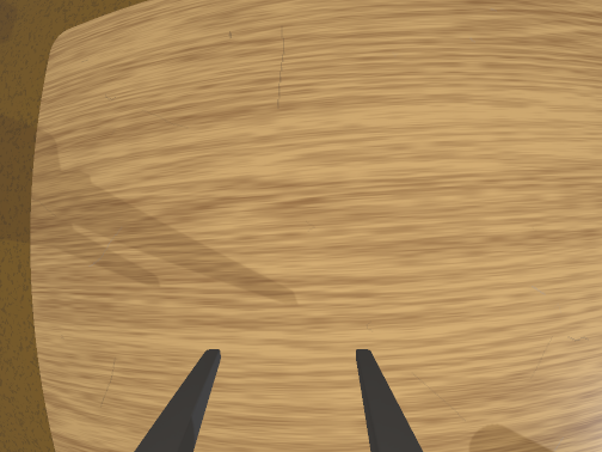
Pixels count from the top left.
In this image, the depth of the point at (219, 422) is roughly 18 cm.
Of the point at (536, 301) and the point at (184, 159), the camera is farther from the point at (184, 159).
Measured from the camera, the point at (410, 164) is 17 cm away.
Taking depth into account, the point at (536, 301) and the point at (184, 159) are 19 cm apart.
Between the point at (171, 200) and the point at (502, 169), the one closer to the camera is the point at (502, 169).
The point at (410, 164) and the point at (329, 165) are 4 cm apart.
